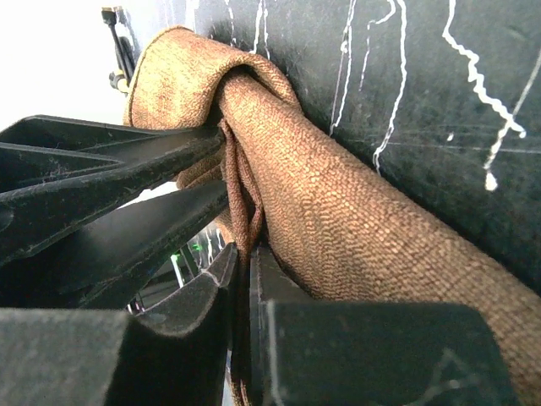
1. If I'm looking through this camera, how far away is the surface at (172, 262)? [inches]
16.6 in
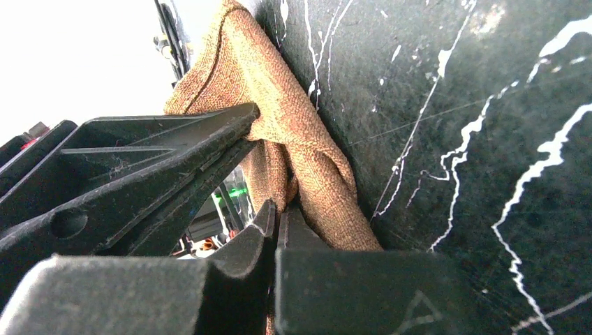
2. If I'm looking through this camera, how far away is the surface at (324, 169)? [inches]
4.0 in
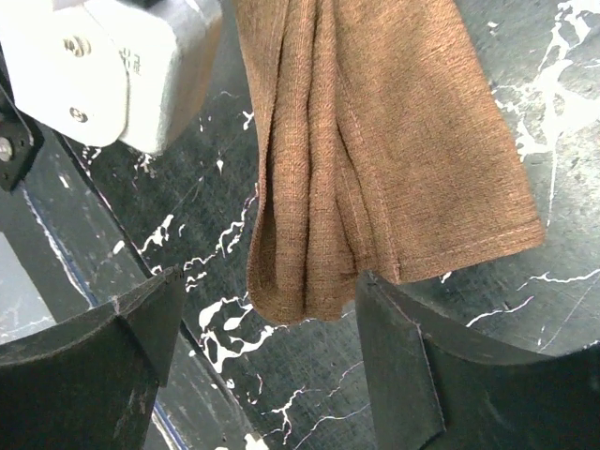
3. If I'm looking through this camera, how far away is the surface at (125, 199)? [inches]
11.2 in
